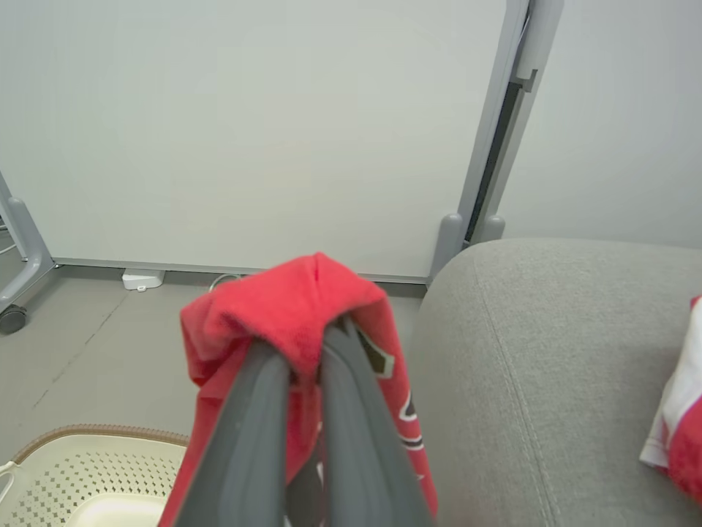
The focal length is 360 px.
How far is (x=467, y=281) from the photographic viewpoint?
0.42 m

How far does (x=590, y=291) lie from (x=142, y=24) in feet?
2.33

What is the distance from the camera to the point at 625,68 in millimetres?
573

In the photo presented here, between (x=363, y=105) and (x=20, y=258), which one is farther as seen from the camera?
(x=20, y=258)

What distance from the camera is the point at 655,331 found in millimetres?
313

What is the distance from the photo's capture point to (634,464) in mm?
228

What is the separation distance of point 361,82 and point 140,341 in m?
0.67

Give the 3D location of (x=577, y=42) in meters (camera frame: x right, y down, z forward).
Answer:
(0.336, -0.329, 0.552)

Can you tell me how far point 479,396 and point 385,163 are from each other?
465 mm

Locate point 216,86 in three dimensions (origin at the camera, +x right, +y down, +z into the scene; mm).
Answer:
(-231, -303, 583)

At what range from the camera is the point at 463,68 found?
0.58 m

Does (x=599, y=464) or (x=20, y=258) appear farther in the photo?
(x=20, y=258)

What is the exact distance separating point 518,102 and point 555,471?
558mm

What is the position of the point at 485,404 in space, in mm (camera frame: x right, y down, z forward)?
(107, 114, 303)

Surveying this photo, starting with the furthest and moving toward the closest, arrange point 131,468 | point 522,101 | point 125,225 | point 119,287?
point 119,287 > point 125,225 > point 522,101 > point 131,468

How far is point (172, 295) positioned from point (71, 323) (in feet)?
0.74

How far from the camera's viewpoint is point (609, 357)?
295 mm

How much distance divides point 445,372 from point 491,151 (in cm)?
45.3

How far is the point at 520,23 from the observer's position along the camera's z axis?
0.54 metres

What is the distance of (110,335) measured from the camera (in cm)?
71.6

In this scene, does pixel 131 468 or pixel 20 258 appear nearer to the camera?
pixel 131 468

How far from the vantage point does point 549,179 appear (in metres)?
0.69

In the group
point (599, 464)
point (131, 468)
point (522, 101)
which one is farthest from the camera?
point (522, 101)
